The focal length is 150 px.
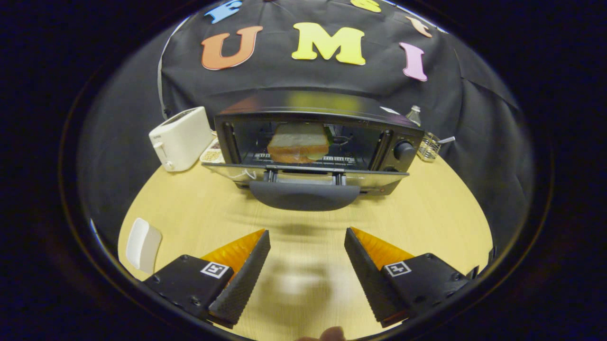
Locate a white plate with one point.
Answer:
(143, 244)

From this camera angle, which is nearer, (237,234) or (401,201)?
(237,234)

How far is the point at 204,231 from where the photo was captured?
21.6cm

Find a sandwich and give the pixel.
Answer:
(297, 142)

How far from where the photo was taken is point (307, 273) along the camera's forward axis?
18.1 centimetres

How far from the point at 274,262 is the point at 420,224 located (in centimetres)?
30.2

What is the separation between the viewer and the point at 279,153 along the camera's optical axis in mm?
257

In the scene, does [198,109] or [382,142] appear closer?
[382,142]

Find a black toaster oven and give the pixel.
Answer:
[403,138]

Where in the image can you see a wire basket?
(429,146)

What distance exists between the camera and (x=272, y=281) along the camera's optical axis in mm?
163

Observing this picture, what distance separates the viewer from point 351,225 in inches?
10.18

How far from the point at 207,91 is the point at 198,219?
69.3 centimetres

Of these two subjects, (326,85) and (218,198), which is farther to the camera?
(326,85)

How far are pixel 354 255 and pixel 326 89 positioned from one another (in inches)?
28.53

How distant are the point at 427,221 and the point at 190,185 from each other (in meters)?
0.59

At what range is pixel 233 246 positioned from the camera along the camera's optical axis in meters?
0.10

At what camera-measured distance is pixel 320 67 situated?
52.9 centimetres

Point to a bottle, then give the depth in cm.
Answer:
[414, 114], 38.7 cm

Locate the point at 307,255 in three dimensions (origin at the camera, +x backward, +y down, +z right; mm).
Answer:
(-209, 151, -1)

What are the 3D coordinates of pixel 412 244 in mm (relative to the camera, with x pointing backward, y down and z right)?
(-208, 159, 203)

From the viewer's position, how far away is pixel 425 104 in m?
0.60

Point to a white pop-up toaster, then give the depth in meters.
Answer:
(181,139), 0.314 meters
